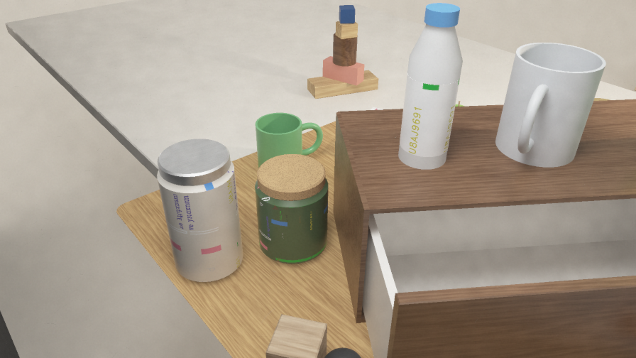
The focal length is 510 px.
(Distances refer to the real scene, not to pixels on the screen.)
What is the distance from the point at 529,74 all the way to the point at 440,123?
9.7cm

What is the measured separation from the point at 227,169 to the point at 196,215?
59 millimetres

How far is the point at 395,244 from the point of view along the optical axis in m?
0.62

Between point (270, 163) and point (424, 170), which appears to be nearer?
point (424, 170)

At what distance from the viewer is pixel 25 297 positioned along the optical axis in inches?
55.88

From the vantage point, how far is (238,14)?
1.48 metres

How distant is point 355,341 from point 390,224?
142 mm

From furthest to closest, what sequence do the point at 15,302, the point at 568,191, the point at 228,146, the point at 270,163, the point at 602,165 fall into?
the point at 15,302 > the point at 228,146 > the point at 270,163 > the point at 602,165 > the point at 568,191

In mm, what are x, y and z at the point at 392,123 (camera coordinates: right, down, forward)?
(89, -66, 605)

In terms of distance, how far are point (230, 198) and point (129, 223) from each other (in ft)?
0.70

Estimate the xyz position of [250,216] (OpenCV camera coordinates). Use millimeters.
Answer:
(-93, 51, 704)

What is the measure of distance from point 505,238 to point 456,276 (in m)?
0.09

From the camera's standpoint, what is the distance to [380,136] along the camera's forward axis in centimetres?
57.9

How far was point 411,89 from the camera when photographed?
0.49 m

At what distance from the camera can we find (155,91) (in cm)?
103.9

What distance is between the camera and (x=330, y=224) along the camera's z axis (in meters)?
0.69

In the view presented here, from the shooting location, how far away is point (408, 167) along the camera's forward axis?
524mm

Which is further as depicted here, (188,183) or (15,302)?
(15,302)

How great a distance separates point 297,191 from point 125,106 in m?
0.56

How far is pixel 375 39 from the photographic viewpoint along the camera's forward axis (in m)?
1.31

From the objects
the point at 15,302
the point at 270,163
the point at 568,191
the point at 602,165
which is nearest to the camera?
the point at 568,191

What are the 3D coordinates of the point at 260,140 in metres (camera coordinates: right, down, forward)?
(-0.084, -0.057, 0.751)

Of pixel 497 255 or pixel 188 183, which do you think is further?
pixel 497 255
